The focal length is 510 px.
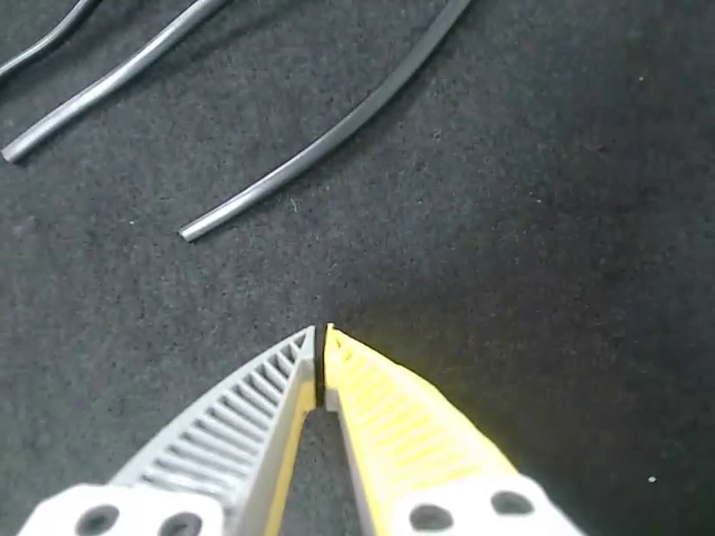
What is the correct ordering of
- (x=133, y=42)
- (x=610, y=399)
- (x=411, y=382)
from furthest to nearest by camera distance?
1. (x=133, y=42)
2. (x=610, y=399)
3. (x=411, y=382)

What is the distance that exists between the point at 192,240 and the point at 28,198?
0.05 metres

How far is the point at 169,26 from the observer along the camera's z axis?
0.472 feet

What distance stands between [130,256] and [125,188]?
19 mm

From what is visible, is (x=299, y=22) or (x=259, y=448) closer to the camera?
(x=259, y=448)

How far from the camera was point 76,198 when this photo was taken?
144 millimetres

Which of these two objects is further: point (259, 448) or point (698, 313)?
point (698, 313)

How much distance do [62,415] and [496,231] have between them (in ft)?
0.42

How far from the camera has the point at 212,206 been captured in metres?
0.14

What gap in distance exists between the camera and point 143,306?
0.456 feet

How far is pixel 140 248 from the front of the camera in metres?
0.14

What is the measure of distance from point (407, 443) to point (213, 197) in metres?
0.09

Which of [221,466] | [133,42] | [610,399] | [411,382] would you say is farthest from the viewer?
[133,42]

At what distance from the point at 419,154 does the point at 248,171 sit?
4.6cm

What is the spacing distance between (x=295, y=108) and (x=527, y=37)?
64 mm

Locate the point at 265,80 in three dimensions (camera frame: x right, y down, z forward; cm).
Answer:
(-2.2, -5.0, 14.0)

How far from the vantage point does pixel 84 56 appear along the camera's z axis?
146mm

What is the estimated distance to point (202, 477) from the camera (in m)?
0.08

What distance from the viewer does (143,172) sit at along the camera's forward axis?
14.2 cm

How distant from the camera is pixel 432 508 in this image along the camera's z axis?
7.2 centimetres

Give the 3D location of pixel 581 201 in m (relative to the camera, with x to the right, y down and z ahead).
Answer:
(0.059, -0.015, 0.128)

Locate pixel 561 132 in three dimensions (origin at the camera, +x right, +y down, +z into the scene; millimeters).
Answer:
(55, -33, 130)

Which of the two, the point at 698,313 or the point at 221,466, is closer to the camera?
the point at 221,466
